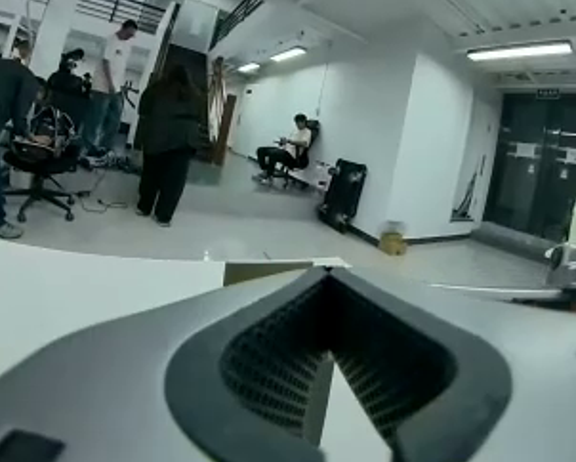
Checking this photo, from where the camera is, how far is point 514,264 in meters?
3.383

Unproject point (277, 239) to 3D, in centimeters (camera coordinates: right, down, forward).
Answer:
(-10.7, 9.0, 303.9)

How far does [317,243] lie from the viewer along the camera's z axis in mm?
3158

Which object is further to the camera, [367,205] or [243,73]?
[243,73]

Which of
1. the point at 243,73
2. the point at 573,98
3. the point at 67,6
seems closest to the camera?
the point at 67,6

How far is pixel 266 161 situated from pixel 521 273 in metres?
3.747

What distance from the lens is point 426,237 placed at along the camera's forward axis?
379.4 centimetres

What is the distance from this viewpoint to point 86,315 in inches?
14.38

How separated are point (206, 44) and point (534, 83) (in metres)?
7.635

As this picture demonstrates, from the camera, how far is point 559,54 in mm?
2228

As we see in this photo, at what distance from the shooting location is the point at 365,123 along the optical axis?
336.6cm

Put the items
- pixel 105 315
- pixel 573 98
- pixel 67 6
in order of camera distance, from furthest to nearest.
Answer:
pixel 573 98
pixel 67 6
pixel 105 315

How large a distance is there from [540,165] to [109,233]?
5.622m

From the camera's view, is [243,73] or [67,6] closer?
[67,6]

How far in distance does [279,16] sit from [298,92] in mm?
1412

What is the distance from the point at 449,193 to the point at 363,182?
139.3 centimetres

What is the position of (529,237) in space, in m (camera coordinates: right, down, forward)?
(3.775, 0.376, 3.833)

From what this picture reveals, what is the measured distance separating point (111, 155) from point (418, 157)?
11.458 ft

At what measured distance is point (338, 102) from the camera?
3.746 metres

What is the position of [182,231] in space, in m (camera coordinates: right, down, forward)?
(-0.961, 0.037, 2.660)

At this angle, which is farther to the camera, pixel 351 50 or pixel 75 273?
pixel 351 50

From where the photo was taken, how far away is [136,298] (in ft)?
1.415

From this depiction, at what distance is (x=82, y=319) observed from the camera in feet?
1.167
